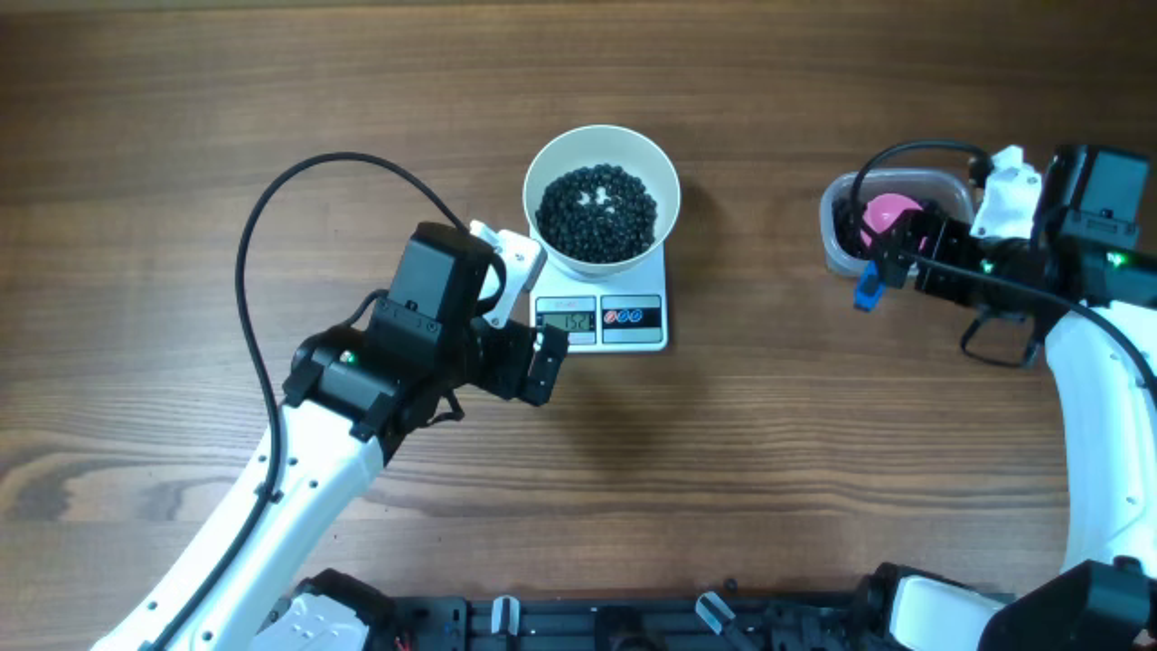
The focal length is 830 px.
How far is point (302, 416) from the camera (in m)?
0.49
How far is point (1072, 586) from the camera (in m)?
0.41
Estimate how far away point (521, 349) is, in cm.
66.3
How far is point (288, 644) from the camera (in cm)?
59.4
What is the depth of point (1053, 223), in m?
0.60
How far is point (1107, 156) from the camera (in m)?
0.56
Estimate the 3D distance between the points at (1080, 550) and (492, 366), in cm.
41.6
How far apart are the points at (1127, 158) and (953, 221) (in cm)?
13.8
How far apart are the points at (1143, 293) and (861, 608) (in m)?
0.35
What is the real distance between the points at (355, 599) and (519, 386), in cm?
22.7
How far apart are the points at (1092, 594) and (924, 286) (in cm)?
33.6
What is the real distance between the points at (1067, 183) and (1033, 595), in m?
0.31
